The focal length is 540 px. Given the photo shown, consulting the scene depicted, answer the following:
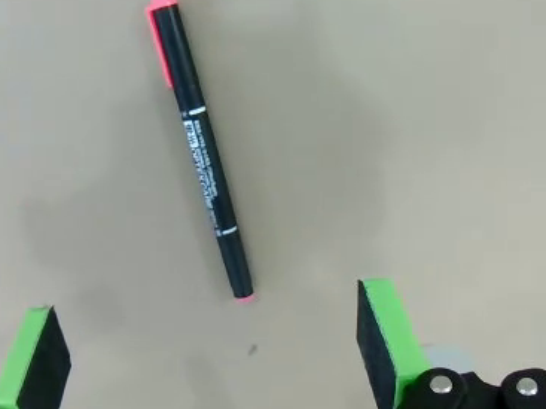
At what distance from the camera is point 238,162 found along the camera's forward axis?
0.226 m

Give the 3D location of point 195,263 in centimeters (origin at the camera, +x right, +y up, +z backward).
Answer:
(-3.4, -2.7, -24.0)

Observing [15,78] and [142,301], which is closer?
[15,78]

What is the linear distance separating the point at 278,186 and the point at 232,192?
2.0 cm

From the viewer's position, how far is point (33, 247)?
0.765ft

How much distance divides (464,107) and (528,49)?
0.042 metres

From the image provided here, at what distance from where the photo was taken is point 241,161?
0.226 m

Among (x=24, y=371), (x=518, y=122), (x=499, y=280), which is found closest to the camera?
(x=24, y=371)

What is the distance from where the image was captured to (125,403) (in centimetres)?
26.3

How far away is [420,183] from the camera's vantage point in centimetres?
23.5

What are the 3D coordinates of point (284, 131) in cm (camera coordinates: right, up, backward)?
(0.5, 3.0, -22.4)

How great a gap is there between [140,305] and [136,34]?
123mm

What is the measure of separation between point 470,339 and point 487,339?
0.033ft

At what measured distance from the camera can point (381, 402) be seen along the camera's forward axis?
0.127 m

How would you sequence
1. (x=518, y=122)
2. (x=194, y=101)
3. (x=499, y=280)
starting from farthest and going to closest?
(x=499, y=280) > (x=518, y=122) > (x=194, y=101)

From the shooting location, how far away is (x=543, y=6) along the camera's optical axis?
213 millimetres

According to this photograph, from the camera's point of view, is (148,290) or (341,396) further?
(341,396)

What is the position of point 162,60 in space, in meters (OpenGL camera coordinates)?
(-0.043, 0.057, -0.204)

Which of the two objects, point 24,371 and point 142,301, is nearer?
point 24,371

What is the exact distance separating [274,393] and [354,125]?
5.47 inches

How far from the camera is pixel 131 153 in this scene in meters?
0.222

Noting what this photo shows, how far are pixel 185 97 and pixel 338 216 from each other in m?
0.084

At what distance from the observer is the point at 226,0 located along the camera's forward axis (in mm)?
205
